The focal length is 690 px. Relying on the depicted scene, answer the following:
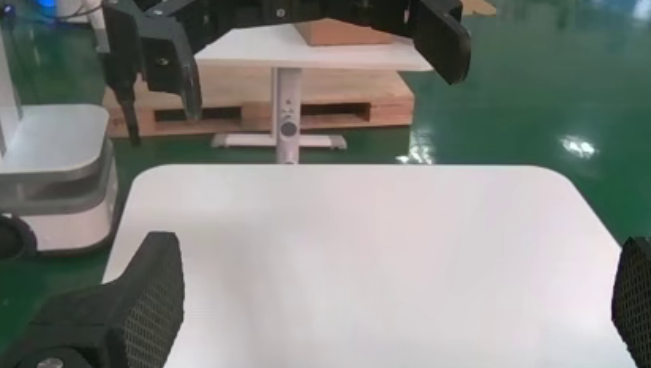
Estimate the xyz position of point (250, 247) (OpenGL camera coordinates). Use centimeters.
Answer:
(-7.7, -6.7, -72.5)

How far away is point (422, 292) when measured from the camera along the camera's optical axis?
25.59 inches

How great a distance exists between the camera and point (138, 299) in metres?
0.12

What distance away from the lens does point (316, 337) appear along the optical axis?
1.989 ft

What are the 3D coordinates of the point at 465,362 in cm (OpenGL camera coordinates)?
(11.9, -15.1, -57.1)

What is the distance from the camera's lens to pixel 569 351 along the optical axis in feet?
1.89

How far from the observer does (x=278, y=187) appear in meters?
0.83

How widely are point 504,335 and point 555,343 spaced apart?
0.143 feet

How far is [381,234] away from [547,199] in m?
0.20

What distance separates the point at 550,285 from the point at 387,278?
157mm

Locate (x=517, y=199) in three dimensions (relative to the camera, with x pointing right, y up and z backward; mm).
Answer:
(221, -18, -780)

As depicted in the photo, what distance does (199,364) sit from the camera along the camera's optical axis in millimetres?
585

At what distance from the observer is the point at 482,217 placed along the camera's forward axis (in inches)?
29.57

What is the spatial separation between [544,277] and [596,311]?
64 millimetres

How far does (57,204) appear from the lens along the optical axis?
1853 mm

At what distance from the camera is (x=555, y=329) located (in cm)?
60.0
